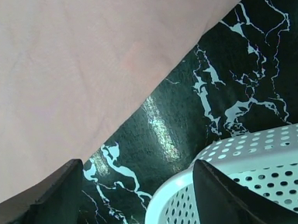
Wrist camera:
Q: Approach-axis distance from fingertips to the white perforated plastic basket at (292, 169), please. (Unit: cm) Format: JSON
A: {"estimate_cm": 6.5}
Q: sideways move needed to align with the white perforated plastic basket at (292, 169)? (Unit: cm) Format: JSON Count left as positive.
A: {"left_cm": -14.1}
